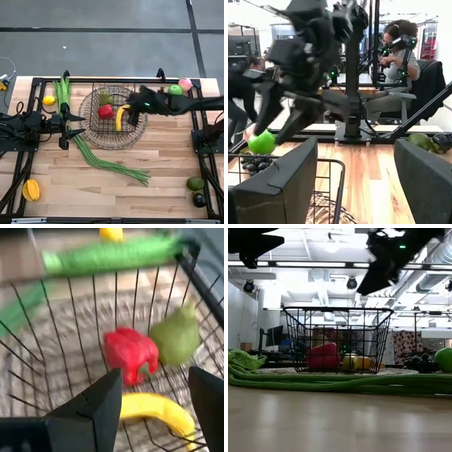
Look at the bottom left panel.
lateral move to align with the green pear at (178,339)	Right: 43 millimeters.
wrist frame vert delta from the gripper axis to the yellow banana at (158,411)	Down: 92 millimeters.
the red pepper at (130,352) lateral side relative to the gripper	Left.
remaining gripper advance to the green pear at (178,339)	167 millimeters.
the red pepper at (130,352) depth from viewpoint	261 millimeters.
